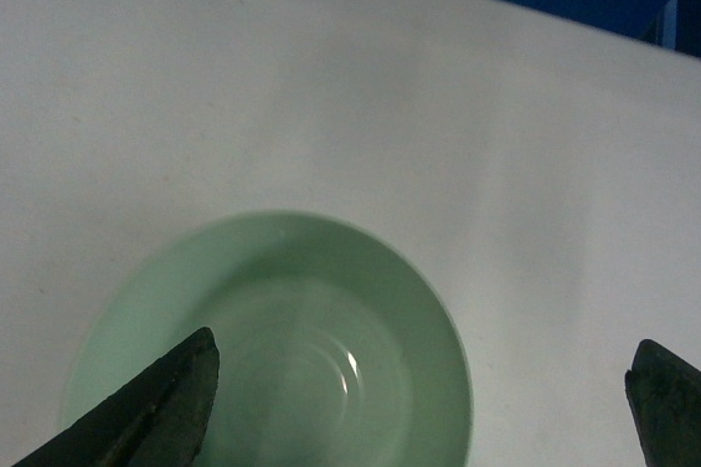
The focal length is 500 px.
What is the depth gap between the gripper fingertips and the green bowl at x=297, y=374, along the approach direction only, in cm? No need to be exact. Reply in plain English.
6 centimeters along the approach axis.
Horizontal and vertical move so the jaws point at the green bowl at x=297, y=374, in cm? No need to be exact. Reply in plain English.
Needs 4 centimeters to the left and 7 centimeters down to point at the green bowl at x=297, y=374.
